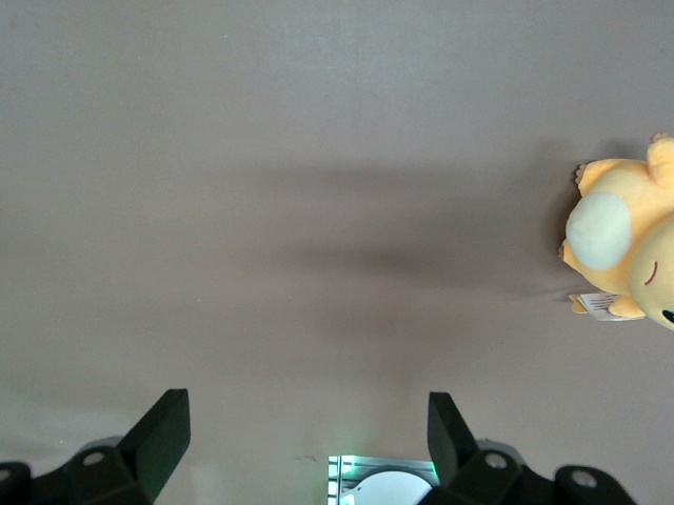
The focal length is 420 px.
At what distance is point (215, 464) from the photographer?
2.343 ft

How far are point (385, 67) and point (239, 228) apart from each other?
0.871 ft

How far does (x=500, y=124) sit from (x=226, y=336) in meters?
0.462

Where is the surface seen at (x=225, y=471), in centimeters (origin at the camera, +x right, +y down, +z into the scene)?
(-20.2, 38.3, 72.1)

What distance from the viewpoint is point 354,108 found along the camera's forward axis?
0.480m

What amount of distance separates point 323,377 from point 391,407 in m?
0.119

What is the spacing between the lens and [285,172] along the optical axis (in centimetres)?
51.2

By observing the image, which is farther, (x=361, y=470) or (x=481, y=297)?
(x=361, y=470)

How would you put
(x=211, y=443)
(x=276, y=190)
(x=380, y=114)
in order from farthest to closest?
(x=211, y=443) → (x=276, y=190) → (x=380, y=114)

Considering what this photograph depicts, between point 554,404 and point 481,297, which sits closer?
point 481,297

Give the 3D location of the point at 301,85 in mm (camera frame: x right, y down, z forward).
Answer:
(-47, -185, 473)

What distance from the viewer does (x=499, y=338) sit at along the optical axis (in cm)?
59.3

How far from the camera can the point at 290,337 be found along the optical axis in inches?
23.91

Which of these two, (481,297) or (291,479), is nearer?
(481,297)

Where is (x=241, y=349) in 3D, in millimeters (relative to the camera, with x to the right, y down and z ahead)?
(-151, 149, 620)

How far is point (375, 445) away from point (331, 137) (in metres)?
0.498

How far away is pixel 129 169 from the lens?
0.523 m

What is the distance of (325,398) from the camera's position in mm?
648

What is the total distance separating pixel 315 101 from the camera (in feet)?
1.567

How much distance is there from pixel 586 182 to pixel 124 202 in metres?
0.558

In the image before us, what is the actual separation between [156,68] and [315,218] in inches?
9.77

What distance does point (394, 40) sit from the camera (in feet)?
1.482

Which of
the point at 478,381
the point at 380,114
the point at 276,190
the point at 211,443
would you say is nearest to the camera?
the point at 380,114
